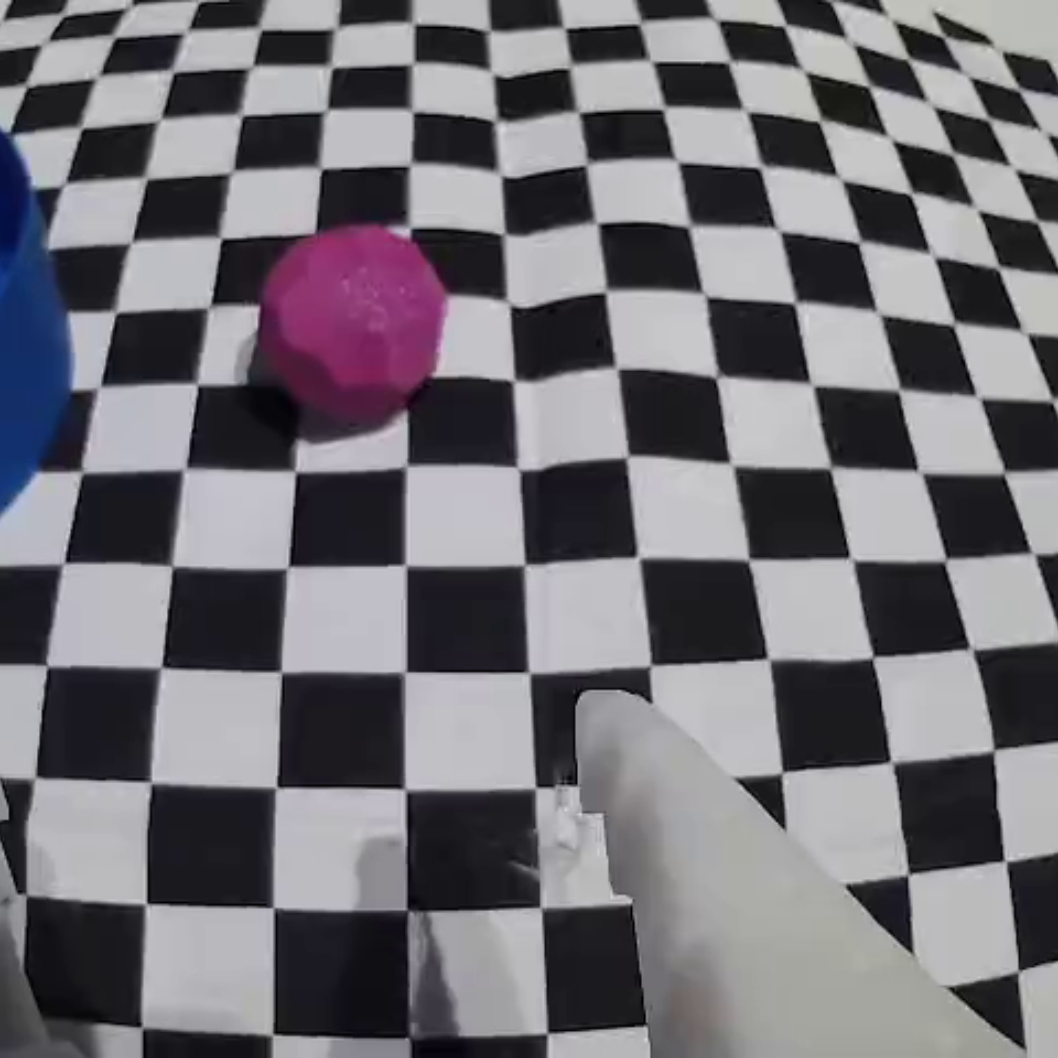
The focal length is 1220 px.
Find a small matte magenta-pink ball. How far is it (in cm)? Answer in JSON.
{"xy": [351, 316], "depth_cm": 19.6}
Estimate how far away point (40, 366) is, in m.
0.205
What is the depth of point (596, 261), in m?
0.241
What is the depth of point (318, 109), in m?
0.268
